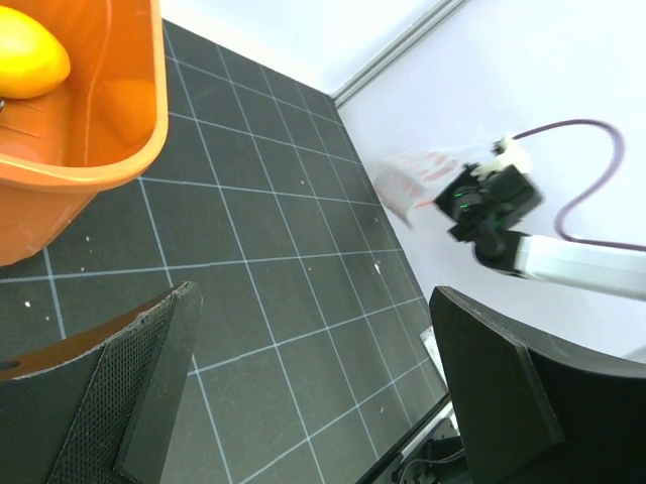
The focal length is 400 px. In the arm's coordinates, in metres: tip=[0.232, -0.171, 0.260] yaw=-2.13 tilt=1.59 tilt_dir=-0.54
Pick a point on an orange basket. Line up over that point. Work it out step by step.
Orange basket: at (75, 141)
Spot straight below the gripper: (69, 433)
Error right in the picture ≈ -0.096 m
Error up in the picture ≈ 0.214 m
Picture right, in the arm's axes = (cos(yaw), sin(yaw)) = (cos(-2.13), sin(-2.13)) = (-0.531, -0.848)
Picture up, in the arm's axes = (-sin(yaw), cos(yaw)) = (0.848, -0.531)
Move = error right * picture right + error up * picture up = -0.096 * (-0.531, -0.848) + 0.214 * (0.848, -0.531) = (0.232, -0.032) m
New position = tip + move = (0.232, -0.171) + (0.232, -0.032) = (0.464, -0.203) m
Distance to move = sqrt(0.232^2 + (-0.032)^2) = 0.234 m
Already lined up (within 0.02 m)? 0.234 >= 0.02, so no
